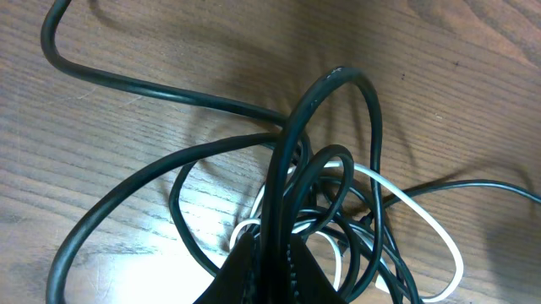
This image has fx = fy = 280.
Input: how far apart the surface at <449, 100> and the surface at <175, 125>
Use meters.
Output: 0.176
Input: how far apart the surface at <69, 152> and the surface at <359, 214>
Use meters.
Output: 0.180
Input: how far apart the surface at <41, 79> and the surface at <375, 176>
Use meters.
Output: 0.195
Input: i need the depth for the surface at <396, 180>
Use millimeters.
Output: 185
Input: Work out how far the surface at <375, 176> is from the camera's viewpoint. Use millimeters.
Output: 166
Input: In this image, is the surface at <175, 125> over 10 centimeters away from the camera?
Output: yes
